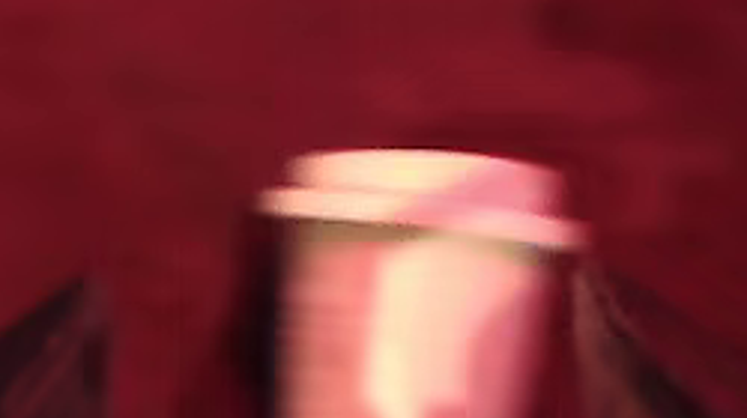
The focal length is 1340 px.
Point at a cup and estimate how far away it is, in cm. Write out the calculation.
Location: (416, 255)
Edge pixels: (282, 353), (539, 353)
Span in pixels = 539 - 282 = 257 px
Physical span ≈ 3.1 cm
Distance = focal length × physical span / span in pixels = 1340 × 3.1 / 257 = 16.2 cm
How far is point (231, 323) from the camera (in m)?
0.180
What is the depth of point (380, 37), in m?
0.208
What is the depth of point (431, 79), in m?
0.203
